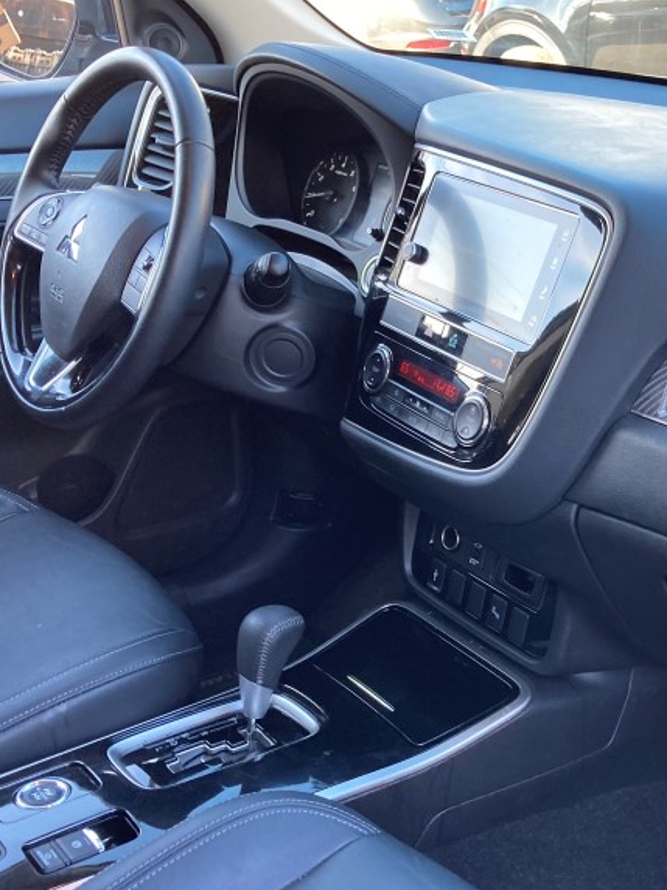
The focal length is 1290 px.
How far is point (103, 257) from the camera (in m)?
1.195
